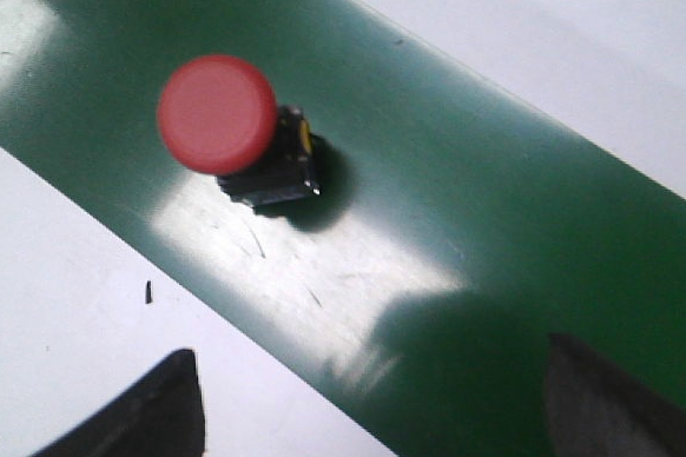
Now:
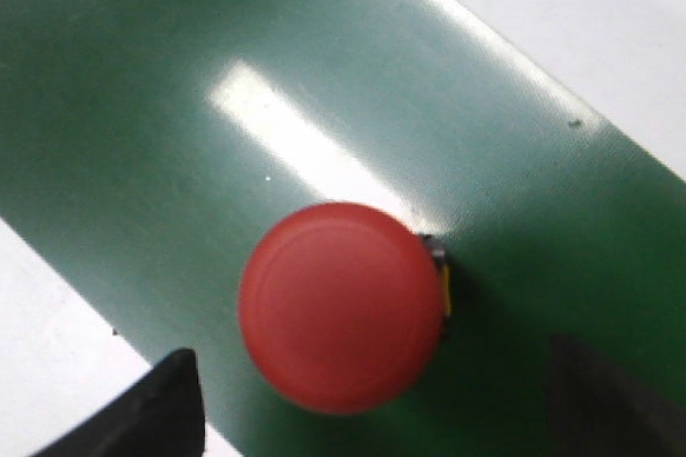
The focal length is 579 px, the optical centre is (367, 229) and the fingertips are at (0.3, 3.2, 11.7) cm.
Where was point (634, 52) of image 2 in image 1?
[523, 44]
